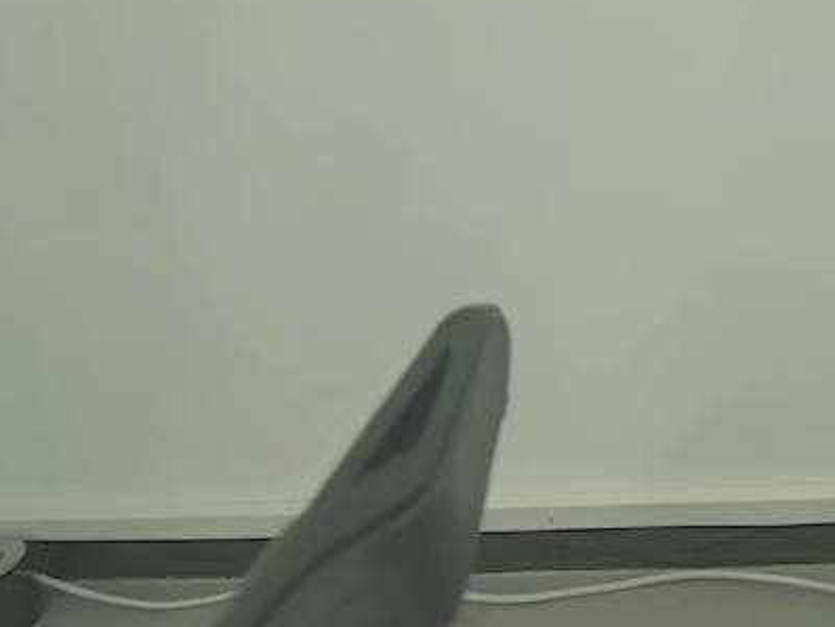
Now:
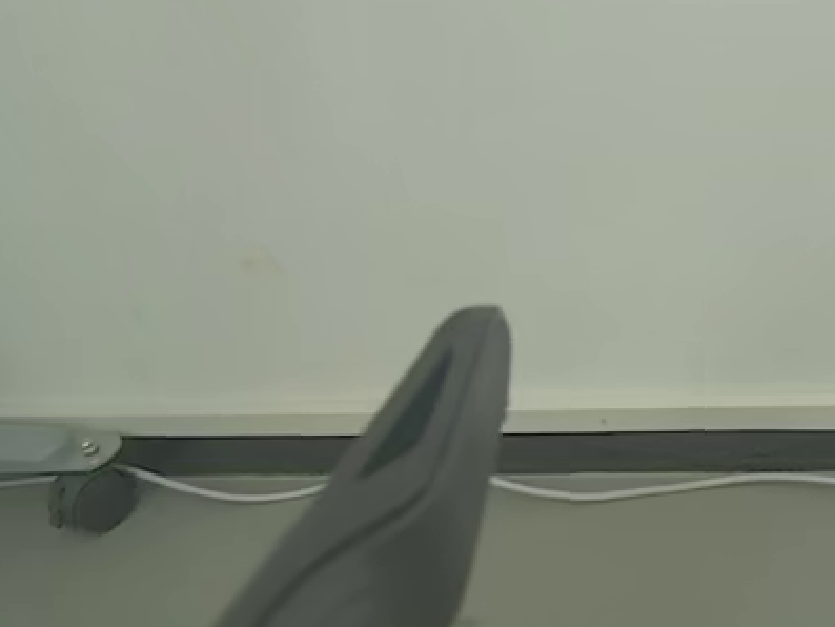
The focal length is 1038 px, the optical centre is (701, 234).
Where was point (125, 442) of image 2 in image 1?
[30, 547]
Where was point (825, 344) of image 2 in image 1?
[765, 435]
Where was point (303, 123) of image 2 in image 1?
[213, 218]
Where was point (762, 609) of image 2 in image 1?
out of view
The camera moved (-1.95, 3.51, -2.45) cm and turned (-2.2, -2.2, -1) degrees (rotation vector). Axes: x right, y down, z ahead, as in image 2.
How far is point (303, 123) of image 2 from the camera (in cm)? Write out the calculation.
In image 1: (213, 218)
Lens distortion: small
Corrected for the turn = (213, 218) rotated by (2.2, 2.2, 1) degrees = (261, 171)
Parallax in y = 171 - 123 = 48 px
Pixels from centre = 171 - 234 = -63 px
Depth = (focal length * move down - pixels from centre * move ahead) / parallax = (1038 * 3.51 - (-63) * (-2.45)) / 48 = (3643.38 - 154.35) / 48 = 3489.03 / 48 = 72.7 cm
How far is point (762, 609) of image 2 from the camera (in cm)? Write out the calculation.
In image 1: out of view, so can't triangulate
Depth by eye ≈ 70.9 cm
